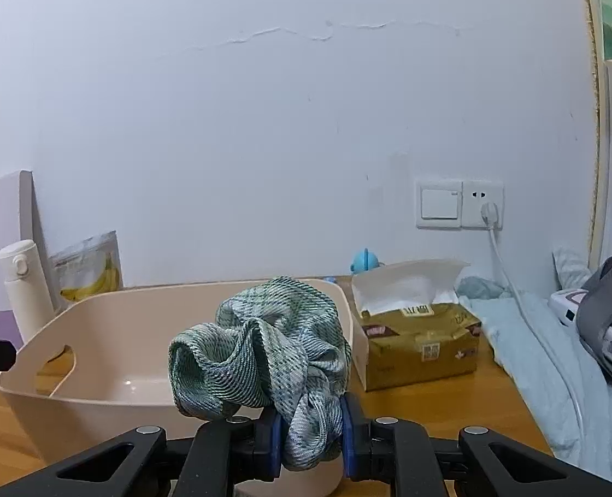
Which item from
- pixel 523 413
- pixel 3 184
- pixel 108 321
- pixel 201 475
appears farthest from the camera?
pixel 3 184

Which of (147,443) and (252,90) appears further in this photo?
(252,90)

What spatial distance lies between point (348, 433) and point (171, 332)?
381 millimetres

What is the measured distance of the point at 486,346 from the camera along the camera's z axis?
47.9 cm

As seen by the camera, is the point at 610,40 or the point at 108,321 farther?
the point at 610,40

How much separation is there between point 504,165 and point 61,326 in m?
0.750

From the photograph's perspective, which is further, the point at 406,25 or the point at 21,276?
the point at 406,25

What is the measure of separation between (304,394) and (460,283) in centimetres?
69.1

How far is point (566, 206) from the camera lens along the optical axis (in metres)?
0.707

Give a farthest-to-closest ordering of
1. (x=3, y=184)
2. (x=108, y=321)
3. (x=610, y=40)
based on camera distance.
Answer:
(x=3, y=184) → (x=610, y=40) → (x=108, y=321)

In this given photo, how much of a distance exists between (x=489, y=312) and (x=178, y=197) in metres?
0.580

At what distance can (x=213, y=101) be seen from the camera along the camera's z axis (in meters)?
0.700

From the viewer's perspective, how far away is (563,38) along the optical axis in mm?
612

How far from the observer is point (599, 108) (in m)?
0.638

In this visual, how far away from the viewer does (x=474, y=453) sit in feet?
0.240

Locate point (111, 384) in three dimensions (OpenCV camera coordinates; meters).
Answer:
(-0.237, 0.156, 0.434)

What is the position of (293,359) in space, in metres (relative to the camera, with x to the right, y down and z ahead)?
(-0.004, 0.033, 0.118)

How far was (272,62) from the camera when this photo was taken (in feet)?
2.216

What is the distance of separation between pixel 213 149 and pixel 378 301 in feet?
1.469

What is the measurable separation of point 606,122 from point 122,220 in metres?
0.993

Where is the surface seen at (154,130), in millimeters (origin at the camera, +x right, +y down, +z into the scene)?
(-283, -231, 718)

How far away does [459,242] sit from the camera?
745 millimetres

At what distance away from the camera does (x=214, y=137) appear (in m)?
0.718
